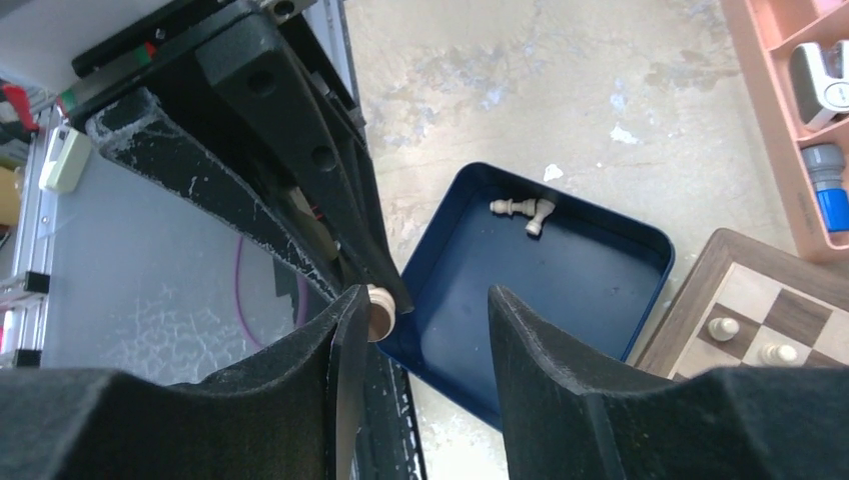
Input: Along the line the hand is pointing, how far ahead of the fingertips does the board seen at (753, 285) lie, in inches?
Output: 3.5 in.
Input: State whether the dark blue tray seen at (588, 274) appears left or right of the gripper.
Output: Right.
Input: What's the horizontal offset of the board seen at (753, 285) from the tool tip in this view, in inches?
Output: Right: 9.1 in.
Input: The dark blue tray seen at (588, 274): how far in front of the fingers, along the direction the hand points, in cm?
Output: 13.2 cm.
